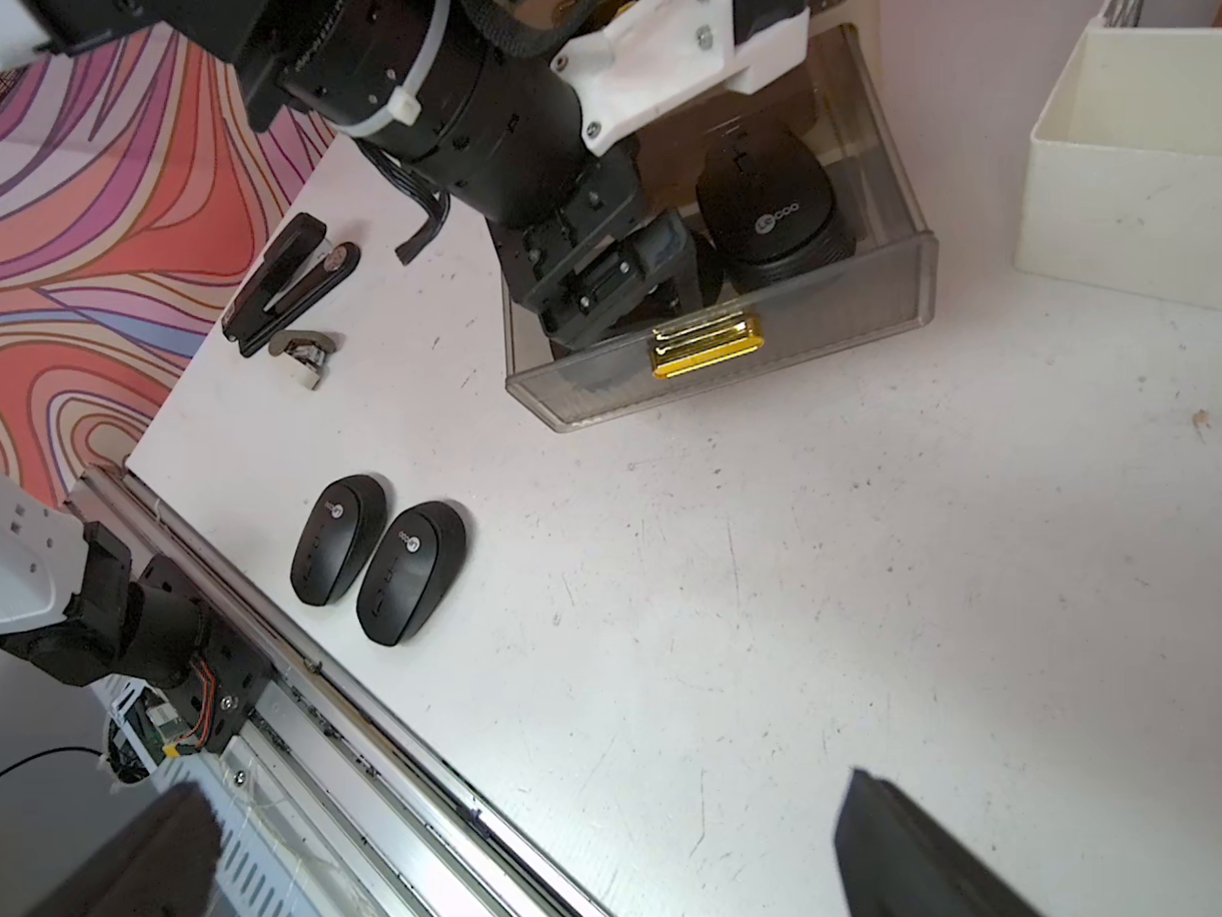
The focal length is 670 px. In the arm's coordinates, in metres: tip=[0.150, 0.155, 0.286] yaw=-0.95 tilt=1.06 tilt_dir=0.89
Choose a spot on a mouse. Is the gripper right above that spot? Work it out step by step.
Mouse: pixel (423, 547)
Spot straight below the gripper: (797, 848)
Offset right in the picture ≈ -0.206 m
Offset up in the picture ≈ 0.164 m
Picture right, in the arm's axes = (cos(yaw), sin(yaw)) = (cos(-0.95), sin(-0.95)) = (0.582, -0.813)
Picture up, in the arm's axes = (-sin(yaw), cos(yaw)) = (0.813, 0.582)
Move = offset right · picture right + offset up · picture up = -0.206 · (0.582, -0.813) + 0.164 · (0.813, 0.582) = (0.013, 0.263) m
Goal = tip + move = (0.150, 0.155) + (0.013, 0.263) = (0.163, 0.418) m
Distance to move = √(0.013² + 0.263²) = 0.263 m
Lined up (within 0.02 m)? 0.263 ≥ 0.02, so no
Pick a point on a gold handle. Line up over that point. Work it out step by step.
Gold handle: pixel (711, 342)
Spot straight below the gripper: (797, 848)
Offset right in the picture ≈ 0.009 m, ignoring height (the point only appears left of the landing spot because of the viewpoint)
Offset up in the picture ≈ 0.198 m
Picture right, in the arm's axes = (cos(yaw), sin(yaw)) = (cos(-0.95), sin(-0.95)) = (0.582, -0.813)
Picture up, in the arm's axes = (-sin(yaw), cos(yaw)) = (0.813, 0.582)
Move = offset right · picture right + offset up · picture up = 0.009 · (0.582, -0.813) + 0.198 · (0.813, 0.582) = (0.166, 0.108) m
Goal = tip + move = (0.150, 0.155) + (0.166, 0.108) = (0.316, 0.263) m
Distance to move = √(0.166² + 0.108²) = 0.198 m
Lined up before moving (within 0.02 m)? 0.198 ≥ 0.02, so no
